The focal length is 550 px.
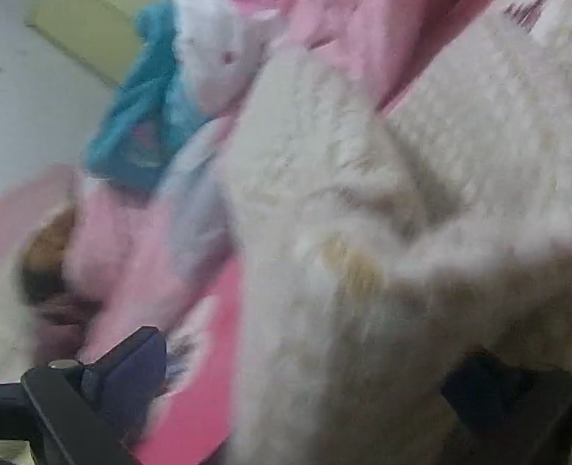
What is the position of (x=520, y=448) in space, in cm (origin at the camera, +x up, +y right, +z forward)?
(-3.0, 3.2, 6.7)

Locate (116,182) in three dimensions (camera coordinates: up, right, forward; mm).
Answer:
(101, -344, 1074)

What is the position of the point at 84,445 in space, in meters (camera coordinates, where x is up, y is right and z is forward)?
(-0.030, -0.028, 0.069)

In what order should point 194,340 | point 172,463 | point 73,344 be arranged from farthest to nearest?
point 73,344 → point 194,340 → point 172,463

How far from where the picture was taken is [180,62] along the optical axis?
0.919 m

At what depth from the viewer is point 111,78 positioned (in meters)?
2.543

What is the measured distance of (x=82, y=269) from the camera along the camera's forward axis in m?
1.183

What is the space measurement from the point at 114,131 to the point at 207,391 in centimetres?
60.8

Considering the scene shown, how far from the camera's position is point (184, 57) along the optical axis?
0.899 metres

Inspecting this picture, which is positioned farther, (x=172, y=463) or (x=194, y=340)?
(x=194, y=340)

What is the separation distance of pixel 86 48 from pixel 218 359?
229.6 cm

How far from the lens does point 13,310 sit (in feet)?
4.599

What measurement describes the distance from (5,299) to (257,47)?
3.506 feet

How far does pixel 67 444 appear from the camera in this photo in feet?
0.225

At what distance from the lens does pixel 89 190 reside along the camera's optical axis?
1208 millimetres

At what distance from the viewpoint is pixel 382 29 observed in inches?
23.01

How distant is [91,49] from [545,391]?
275.5 cm

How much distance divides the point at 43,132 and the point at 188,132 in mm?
1334

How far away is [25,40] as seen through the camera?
92.31 inches

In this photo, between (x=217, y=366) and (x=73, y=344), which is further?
(x=73, y=344)

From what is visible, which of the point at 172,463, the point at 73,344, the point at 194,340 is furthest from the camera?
the point at 73,344

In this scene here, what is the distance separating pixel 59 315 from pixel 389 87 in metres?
1.014
